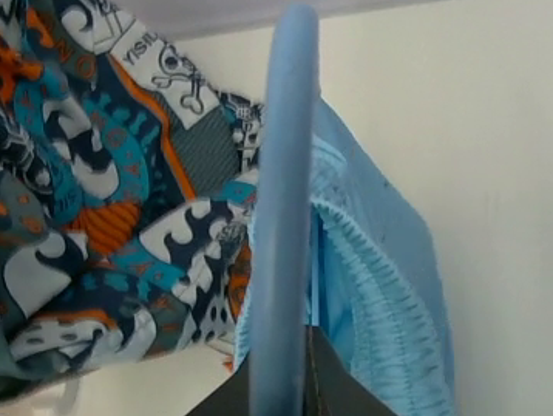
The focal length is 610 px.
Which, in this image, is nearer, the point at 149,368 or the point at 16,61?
the point at 16,61

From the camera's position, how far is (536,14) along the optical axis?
0.640 m

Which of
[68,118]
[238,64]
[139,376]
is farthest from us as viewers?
[238,64]

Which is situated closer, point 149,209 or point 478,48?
point 149,209

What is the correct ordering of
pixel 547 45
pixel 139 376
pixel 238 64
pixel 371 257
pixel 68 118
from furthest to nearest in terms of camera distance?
pixel 238 64, pixel 547 45, pixel 139 376, pixel 68 118, pixel 371 257

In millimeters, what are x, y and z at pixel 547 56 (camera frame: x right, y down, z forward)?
(275, -153, 614)

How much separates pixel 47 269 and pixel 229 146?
29.1cm

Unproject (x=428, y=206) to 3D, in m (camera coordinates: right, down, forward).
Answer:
(0.145, -0.001, 0.572)

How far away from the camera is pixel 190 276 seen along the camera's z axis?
46.3 cm

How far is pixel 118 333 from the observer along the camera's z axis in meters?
0.382

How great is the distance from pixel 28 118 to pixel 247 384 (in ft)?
1.411

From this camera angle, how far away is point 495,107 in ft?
1.977

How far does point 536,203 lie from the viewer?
21.48 inches

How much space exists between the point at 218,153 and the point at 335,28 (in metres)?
0.209

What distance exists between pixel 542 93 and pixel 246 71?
321 millimetres

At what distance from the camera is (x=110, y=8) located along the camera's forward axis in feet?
1.998

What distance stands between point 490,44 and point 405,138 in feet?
0.461

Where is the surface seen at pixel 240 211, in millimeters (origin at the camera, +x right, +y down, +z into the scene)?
(-31, 3, 529)

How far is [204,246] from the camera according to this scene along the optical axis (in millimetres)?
492

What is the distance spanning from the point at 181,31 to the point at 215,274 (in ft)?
1.348

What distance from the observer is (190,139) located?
633 millimetres

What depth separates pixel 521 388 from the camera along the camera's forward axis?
47.6 centimetres

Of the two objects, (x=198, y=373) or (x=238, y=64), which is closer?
(x=198, y=373)
